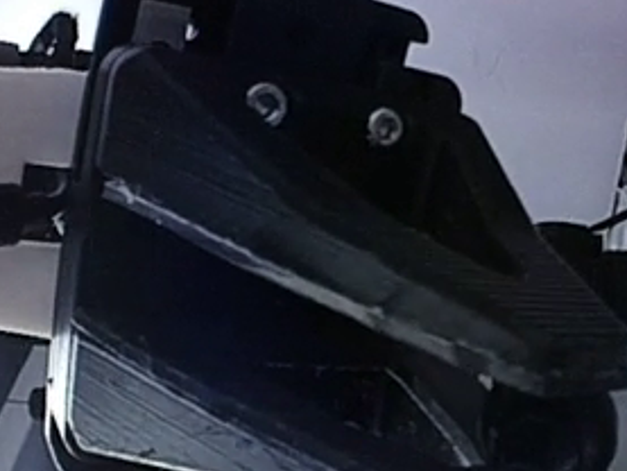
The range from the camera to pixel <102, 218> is 0.119 m.
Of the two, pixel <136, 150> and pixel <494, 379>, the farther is pixel <136, 150>.
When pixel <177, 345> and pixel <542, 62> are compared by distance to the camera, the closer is pixel <177, 345>.
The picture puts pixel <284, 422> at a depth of 0.090 m.
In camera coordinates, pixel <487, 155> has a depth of 0.127 m.
